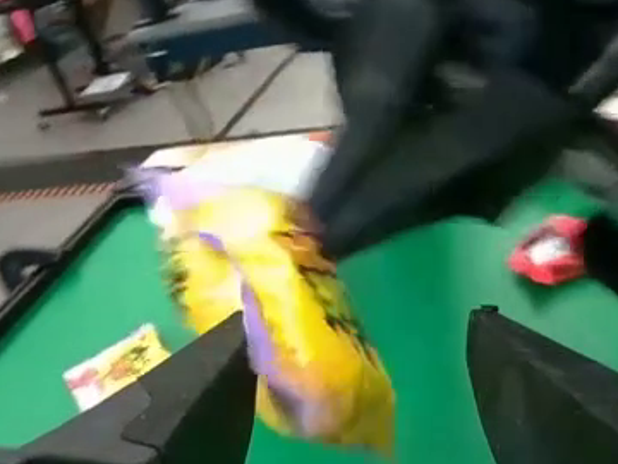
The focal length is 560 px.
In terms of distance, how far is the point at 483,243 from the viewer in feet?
1.610

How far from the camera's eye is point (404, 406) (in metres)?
0.363

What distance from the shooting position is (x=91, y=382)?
0.444 m

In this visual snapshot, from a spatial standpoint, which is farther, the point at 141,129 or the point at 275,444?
the point at 141,129

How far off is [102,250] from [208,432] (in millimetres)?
606

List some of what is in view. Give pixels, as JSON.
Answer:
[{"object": "packet", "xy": [277, 325]}]

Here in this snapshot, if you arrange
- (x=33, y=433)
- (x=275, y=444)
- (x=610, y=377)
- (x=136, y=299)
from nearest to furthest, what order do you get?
1. (x=610, y=377)
2. (x=275, y=444)
3. (x=33, y=433)
4. (x=136, y=299)

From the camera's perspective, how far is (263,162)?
49.5 cm

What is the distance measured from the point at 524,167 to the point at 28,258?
1.921 feet

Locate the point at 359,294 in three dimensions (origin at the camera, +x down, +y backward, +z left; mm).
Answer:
(53, -469, -43)

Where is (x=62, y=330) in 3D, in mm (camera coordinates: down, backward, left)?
(93, -524, 232)

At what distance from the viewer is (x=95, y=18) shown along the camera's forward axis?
15.047 ft

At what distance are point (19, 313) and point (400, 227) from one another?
0.519 m

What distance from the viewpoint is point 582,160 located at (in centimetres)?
16.3

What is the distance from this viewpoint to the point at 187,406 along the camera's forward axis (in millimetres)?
68

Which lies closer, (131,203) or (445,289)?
(445,289)

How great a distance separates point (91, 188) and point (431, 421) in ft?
9.960

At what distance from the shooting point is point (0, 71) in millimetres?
5670
